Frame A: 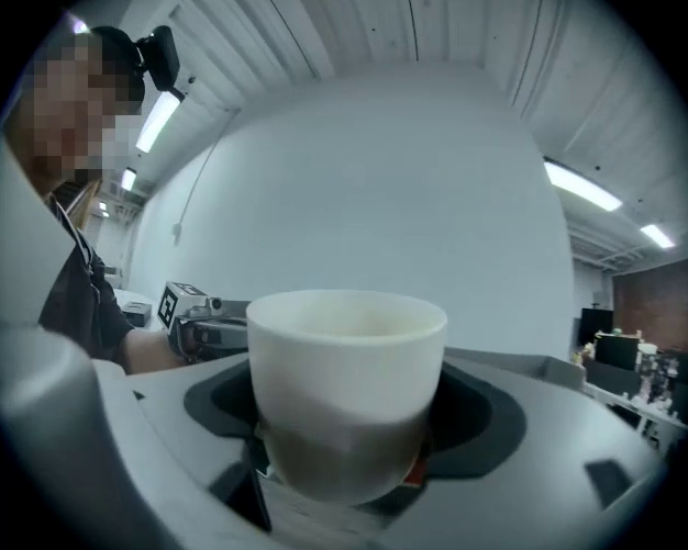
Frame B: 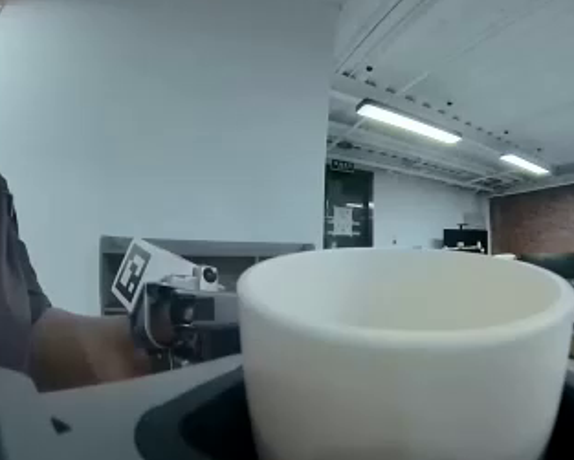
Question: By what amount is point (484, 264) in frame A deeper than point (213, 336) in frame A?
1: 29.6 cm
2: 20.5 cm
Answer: 2

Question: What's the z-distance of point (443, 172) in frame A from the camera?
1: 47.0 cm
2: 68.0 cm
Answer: 1

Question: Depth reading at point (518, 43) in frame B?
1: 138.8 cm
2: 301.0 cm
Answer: 1

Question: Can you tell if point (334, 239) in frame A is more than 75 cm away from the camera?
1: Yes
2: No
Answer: 2

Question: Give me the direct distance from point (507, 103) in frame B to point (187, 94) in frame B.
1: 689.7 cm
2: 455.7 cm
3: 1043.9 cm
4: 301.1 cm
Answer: 4

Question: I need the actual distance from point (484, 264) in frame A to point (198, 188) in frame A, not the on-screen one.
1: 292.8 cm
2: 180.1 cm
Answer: 2

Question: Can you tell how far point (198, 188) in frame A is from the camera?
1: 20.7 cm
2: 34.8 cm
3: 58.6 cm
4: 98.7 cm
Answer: 4

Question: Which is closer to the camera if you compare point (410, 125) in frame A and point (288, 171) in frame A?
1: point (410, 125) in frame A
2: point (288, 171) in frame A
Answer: 1

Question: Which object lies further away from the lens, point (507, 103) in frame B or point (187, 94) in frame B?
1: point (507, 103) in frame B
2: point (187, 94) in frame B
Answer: 1

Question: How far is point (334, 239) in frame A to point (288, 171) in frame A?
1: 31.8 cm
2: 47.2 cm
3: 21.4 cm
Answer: 2

